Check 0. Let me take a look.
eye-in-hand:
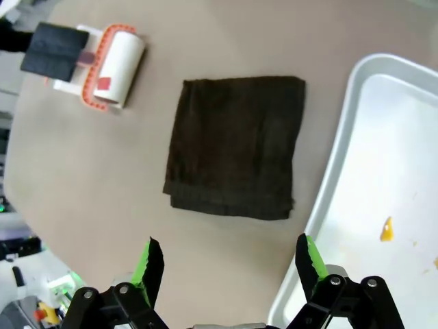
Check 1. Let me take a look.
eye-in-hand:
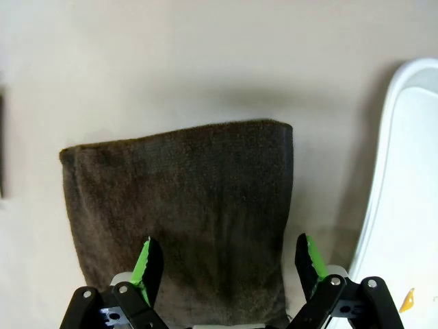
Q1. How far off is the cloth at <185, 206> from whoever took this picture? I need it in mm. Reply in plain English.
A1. The range from the camera to the cloth at <185, 206> is 151 mm.

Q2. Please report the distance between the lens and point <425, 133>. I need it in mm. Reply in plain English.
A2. From the viewpoint of this photo, point <425, 133> is 129 mm away.

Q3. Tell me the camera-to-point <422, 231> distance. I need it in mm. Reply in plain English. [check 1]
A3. The depth of point <422, 231> is 140 mm.

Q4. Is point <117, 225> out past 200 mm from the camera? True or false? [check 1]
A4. false

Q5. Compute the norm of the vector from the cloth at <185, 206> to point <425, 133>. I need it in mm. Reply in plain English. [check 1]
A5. distance from the cloth at <185, 206> to point <425, 133> is roughly 172 mm

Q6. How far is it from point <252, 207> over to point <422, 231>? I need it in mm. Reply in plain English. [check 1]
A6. The real-world distance between point <252, 207> and point <422, 231> is approximately 137 mm.

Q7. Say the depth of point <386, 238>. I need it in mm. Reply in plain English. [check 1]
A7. Point <386, 238> lies at roughly 144 mm from the camera.

